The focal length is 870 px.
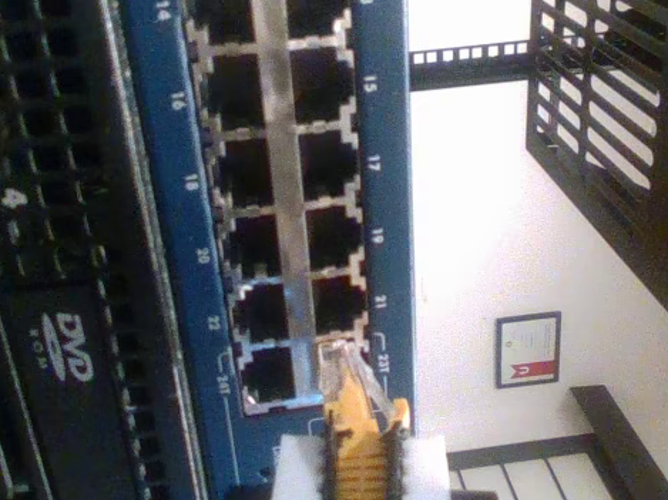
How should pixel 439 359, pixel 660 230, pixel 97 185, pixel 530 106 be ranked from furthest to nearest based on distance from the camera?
pixel 439 359 → pixel 530 106 → pixel 660 230 → pixel 97 185

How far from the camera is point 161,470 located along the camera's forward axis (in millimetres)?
163

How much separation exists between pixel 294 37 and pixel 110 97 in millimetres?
30

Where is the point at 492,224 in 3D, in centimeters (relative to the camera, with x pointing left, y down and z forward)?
(-75.0, -12.2, 409.4)

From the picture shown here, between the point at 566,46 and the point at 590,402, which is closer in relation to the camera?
the point at 566,46

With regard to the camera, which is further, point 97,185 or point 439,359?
point 439,359

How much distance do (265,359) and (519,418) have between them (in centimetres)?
495.8

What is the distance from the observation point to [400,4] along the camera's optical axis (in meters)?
0.139

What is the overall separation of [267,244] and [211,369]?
2.8cm

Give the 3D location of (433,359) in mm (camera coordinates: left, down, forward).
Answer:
(-524, 578, 4536)

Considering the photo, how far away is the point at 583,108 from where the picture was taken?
1.654ft

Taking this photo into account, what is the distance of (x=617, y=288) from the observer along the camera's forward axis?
4.509 m

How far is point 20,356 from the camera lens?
0.147 meters

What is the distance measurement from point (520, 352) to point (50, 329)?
4.680 meters

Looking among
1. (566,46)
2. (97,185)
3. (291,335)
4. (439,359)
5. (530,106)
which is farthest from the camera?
(439,359)

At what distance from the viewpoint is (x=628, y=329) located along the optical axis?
4.703 meters

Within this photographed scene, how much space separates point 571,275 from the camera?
172.86 inches

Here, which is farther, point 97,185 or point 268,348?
point 268,348

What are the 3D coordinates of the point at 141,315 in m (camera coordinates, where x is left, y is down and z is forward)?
(0.032, 0.011, 0.148)

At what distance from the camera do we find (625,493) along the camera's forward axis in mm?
4414

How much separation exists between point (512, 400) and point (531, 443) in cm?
28.1

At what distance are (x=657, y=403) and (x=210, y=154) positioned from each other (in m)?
5.391

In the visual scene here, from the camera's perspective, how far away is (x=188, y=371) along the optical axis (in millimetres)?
163
